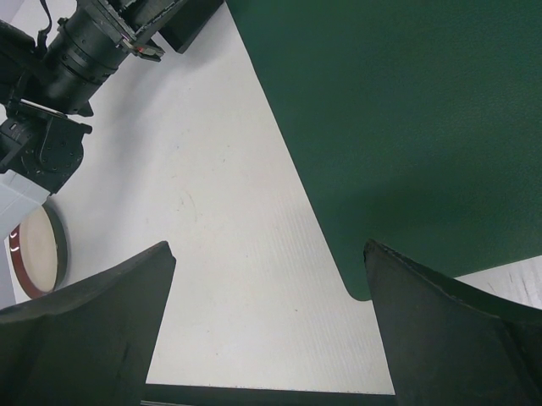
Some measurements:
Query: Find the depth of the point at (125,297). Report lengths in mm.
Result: I'd estimate 100 mm.
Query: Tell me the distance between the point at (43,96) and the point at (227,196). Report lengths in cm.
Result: ~21.0 cm
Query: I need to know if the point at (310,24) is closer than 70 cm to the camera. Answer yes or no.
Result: yes
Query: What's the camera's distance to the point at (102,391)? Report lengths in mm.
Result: Depth: 87 mm.
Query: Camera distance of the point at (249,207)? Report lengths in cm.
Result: I'd say 35.7 cm.
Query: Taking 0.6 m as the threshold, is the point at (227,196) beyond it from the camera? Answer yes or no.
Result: no
